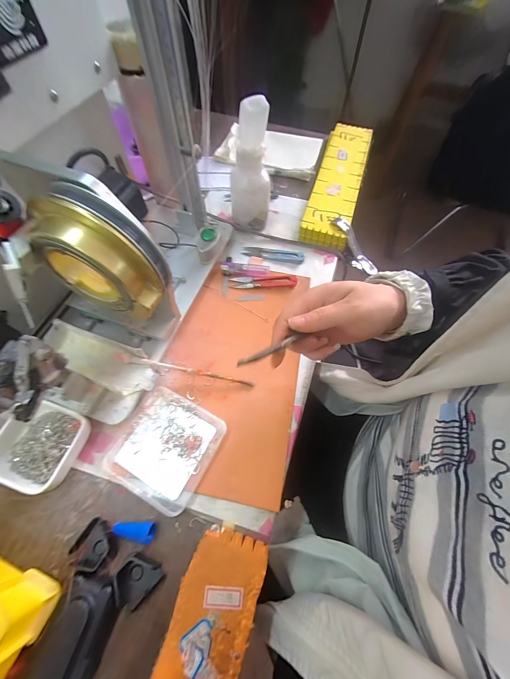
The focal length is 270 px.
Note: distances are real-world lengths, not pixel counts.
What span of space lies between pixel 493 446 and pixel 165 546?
0.984 feet

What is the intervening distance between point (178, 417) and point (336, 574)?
9.51 inches

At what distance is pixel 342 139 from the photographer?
569 mm

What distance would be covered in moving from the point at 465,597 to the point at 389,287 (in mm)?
229

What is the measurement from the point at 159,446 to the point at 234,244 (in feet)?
1.097

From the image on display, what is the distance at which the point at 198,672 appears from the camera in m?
0.223

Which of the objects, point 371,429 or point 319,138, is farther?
point 319,138

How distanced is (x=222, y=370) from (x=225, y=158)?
0.464 meters

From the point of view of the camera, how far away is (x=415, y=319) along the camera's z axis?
260 millimetres

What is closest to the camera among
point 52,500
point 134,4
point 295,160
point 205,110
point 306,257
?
point 134,4

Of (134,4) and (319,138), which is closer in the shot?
(134,4)

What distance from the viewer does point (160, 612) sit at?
24.5cm

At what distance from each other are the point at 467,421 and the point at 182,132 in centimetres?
41.0

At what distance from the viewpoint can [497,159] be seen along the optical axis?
0.931 metres

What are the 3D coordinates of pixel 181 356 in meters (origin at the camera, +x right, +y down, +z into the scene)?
(-0.099, 0.023, 0.359)

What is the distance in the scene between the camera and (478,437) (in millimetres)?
193

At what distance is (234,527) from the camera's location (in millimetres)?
276

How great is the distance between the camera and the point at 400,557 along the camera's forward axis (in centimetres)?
21.2

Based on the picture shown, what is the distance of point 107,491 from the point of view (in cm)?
28.8

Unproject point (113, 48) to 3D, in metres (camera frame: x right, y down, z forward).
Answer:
(-0.155, -0.319, 0.293)

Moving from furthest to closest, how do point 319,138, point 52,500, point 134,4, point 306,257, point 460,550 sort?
1. point 319,138
2. point 306,257
3. point 52,500
4. point 134,4
5. point 460,550

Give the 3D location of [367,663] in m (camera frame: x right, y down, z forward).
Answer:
(0.081, 0.234, 0.193)

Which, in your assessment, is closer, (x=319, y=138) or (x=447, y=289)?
(x=447, y=289)
